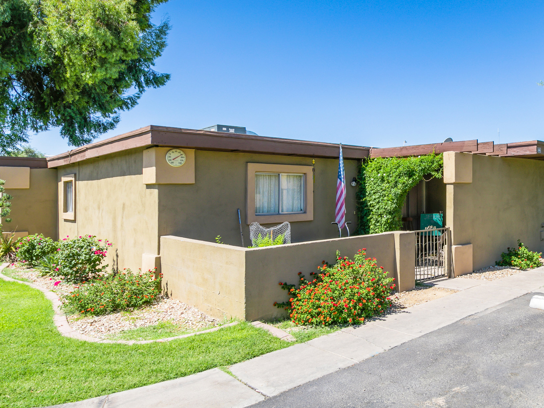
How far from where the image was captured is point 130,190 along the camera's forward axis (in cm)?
884

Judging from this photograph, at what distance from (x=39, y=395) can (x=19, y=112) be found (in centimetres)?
2267

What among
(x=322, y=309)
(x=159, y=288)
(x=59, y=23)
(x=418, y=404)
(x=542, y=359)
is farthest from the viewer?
(x=59, y=23)

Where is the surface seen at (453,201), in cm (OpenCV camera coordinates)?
(423, -6, 948)

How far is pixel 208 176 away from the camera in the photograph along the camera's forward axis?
8472 mm

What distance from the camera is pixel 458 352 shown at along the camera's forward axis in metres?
5.02

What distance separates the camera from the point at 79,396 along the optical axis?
405cm

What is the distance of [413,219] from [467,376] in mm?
8693

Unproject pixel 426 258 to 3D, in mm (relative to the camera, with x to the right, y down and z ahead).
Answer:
(3739, 1305, 9867)

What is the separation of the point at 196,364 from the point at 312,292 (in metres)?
2.26

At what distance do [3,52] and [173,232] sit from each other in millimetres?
15210

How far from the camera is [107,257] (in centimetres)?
1020

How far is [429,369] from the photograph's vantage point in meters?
4.56

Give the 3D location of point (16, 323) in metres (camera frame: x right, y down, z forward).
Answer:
(-3.74, 1.76, 6.29)

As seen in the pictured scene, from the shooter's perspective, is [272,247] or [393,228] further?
[393,228]

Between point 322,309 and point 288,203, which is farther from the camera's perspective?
point 288,203

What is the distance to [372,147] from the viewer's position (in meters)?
11.1

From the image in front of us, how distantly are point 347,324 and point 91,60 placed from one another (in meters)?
16.9

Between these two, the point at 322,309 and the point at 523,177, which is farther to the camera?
the point at 523,177

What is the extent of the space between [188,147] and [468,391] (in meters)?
6.01

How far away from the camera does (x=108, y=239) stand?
10.1 metres

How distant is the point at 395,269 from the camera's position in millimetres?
8201

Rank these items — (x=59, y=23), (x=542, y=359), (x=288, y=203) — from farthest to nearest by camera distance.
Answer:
(x=59, y=23), (x=288, y=203), (x=542, y=359)
